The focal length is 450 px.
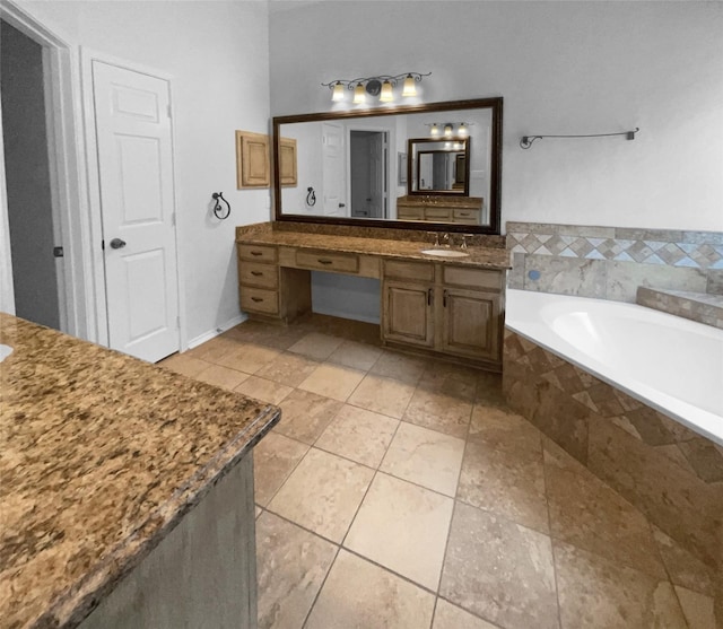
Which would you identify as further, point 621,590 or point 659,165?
point 659,165

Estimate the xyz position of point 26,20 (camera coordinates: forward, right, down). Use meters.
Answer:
(2.21, -1.66, -1.46)

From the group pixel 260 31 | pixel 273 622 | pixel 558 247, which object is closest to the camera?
pixel 273 622

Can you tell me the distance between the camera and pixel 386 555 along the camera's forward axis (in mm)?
1609

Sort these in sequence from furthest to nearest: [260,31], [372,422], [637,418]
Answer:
[260,31], [372,422], [637,418]

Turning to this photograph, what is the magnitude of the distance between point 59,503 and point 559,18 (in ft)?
12.1

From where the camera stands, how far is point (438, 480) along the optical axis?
2.01 metres

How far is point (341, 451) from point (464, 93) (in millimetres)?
2726

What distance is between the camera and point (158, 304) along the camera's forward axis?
10.5 ft

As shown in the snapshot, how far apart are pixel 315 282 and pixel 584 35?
283 centimetres

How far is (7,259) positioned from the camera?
5.73ft

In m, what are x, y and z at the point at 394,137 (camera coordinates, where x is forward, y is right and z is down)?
(3.65, 0.27, -1.45)

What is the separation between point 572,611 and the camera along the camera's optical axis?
1396 mm

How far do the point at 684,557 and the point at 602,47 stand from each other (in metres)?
2.93

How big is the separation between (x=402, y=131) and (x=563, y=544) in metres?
3.07

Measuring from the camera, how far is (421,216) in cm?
365

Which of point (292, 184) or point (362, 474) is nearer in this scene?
point (362, 474)

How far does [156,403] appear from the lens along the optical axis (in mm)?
865

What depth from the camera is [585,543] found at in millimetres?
1654

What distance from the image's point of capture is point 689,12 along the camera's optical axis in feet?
8.70

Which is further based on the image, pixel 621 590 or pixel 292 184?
pixel 292 184

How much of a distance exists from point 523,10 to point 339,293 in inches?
102

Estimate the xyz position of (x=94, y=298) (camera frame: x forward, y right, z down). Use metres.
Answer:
(2.75, -1.65, -0.10)
